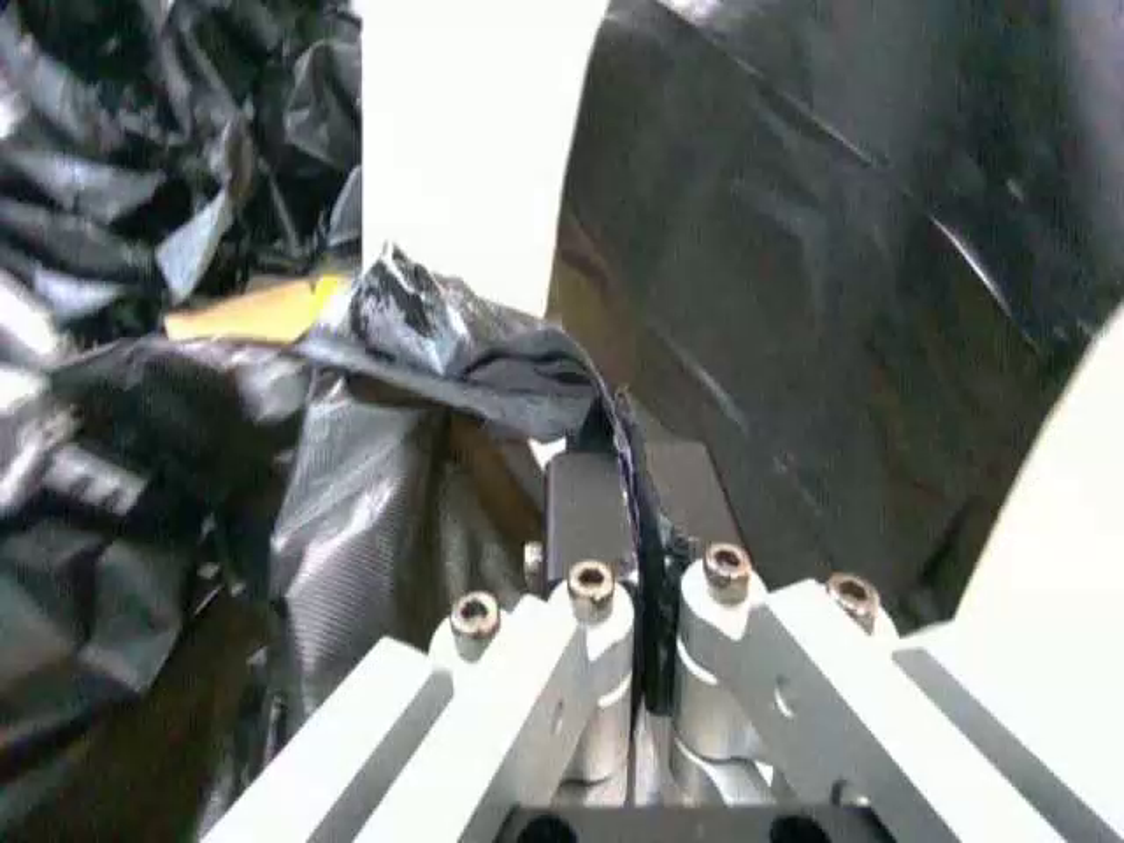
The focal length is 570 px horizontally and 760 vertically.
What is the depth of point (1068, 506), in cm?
30.0
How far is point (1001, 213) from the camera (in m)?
0.23
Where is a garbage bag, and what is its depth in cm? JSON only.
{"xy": [840, 259], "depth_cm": 29.2}
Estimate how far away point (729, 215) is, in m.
0.34
